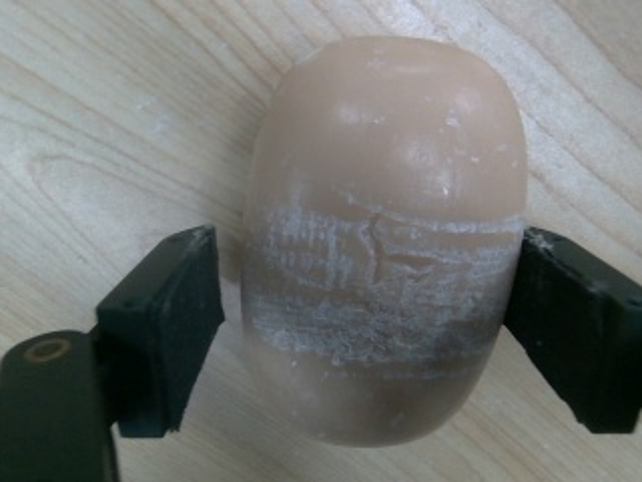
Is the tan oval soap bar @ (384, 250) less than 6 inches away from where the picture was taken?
Yes.
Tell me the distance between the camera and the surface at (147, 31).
Around 3.7 inches.
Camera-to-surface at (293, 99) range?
Maybe 2.8 inches.
